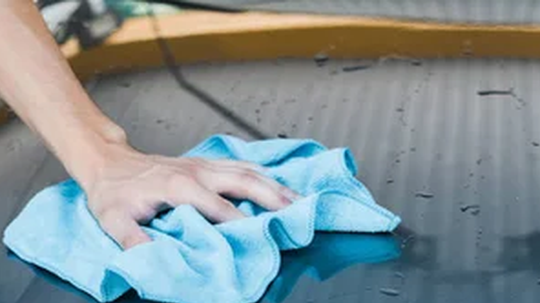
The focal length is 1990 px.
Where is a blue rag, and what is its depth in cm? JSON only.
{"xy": [194, 238], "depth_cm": 158.1}
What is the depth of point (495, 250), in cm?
157.7
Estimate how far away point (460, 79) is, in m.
1.93
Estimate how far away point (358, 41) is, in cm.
202.6
